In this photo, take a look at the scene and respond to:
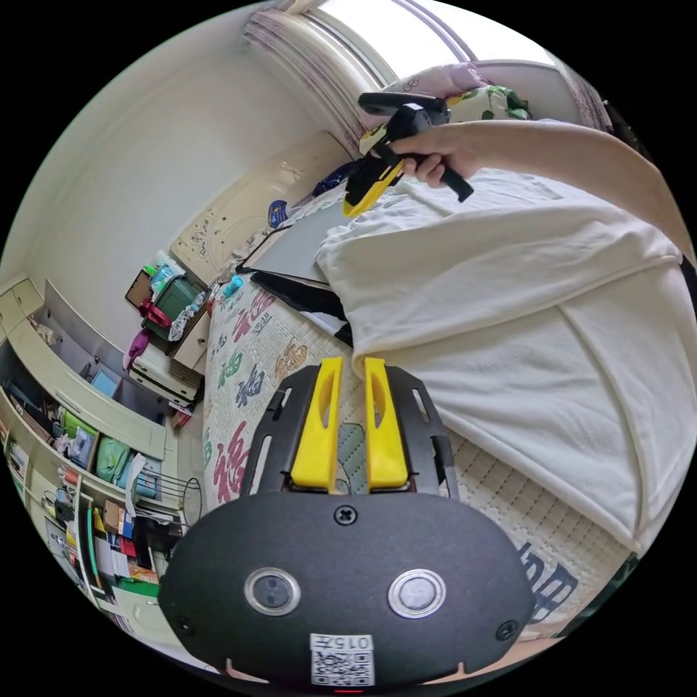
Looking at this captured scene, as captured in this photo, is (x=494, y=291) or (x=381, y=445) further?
(x=494, y=291)

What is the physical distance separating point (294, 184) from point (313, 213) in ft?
4.610

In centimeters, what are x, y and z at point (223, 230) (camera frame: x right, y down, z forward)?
(-137.8, -133.7, 169.7)

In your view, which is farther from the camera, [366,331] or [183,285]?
[183,285]

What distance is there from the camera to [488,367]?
0.160 m

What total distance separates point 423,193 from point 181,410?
2.815 m

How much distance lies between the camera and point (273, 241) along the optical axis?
136.8 cm

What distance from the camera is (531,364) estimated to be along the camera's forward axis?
0.444ft

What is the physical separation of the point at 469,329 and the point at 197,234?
2581 mm

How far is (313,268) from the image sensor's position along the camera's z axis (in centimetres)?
50.2

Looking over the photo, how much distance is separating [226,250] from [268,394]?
2.230 m

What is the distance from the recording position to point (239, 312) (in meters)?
0.763

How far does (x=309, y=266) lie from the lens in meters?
0.531

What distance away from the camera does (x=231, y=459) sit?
0.974ft

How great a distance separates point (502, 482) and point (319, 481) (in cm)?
15.8

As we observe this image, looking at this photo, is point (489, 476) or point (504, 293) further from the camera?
point (504, 293)

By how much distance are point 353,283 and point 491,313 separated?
208 millimetres

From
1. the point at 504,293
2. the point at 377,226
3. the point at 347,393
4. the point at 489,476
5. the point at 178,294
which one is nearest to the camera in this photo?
the point at 489,476

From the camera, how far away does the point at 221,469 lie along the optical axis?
298 mm

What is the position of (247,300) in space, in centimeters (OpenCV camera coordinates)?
(-44.7, -23.1, 79.4)

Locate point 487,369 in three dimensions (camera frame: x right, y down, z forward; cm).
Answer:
(12.3, 1.3, 16.0)

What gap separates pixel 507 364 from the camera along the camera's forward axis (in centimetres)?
15.0

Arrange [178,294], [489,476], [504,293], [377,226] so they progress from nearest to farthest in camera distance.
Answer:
[489,476], [504,293], [377,226], [178,294]
